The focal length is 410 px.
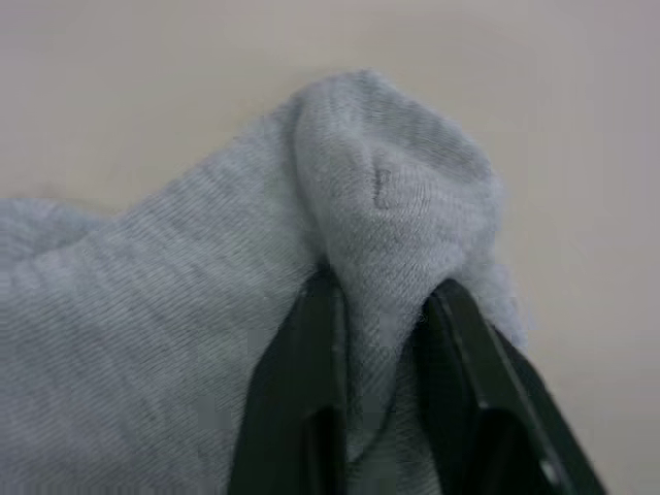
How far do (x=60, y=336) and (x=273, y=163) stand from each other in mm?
56

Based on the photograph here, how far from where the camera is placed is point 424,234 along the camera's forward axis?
3.08 inches

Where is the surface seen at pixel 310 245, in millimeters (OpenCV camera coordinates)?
(-4, 0, 90)

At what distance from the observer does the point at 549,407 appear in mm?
61

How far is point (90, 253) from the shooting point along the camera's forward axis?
0.265 feet

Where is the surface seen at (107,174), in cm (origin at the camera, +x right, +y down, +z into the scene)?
(-5.4, -1.8, 9.9)

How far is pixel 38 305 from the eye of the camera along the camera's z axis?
75 millimetres

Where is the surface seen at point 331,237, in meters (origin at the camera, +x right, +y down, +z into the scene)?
(0.001, -0.002, 0.083)

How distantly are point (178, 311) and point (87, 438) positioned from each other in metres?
0.03

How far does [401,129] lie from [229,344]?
64 mm

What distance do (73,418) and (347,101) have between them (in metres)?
0.09

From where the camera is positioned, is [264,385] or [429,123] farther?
[429,123]

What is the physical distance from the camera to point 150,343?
7.8 centimetres

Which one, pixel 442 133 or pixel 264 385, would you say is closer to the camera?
pixel 264 385

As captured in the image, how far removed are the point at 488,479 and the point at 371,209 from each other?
1.93 inches

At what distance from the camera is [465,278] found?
0.08m

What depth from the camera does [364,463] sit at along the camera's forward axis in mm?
78

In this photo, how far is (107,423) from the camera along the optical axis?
0.07m

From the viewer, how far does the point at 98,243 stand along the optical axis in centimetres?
8.2

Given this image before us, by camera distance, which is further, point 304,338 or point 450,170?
point 450,170
